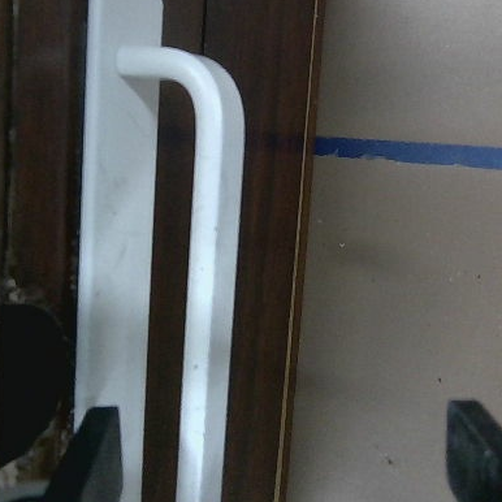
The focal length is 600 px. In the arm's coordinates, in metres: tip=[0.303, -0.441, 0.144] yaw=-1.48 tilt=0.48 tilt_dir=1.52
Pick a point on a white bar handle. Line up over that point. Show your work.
White bar handle: at (207, 278)
Going straight down, the gripper lands at: (400, 313)
Offset right in the image ≈ -0.012 m
Offset up in the image ≈ 0.040 m
Image right, in the arm's axes = (cos(yaw), sin(yaw)) = (cos(-1.48), sin(-1.48)) = (0.091, -0.996)
Image up, in the arm's axes = (-sin(yaw), cos(yaw)) = (0.996, 0.091)
Move = offset right · image right + offset up · image up = -0.012 · (0.091, -0.996) + 0.040 · (0.996, 0.091) = (0.039, 0.016) m
Goal = tip + move = (0.303, -0.441) + (0.039, 0.016) = (0.342, -0.425) m
Distance to move = √(0.039² + 0.016²) = 0.042 m
Already lined up (within 0.02 m)? 0.042 ≥ 0.02, so no
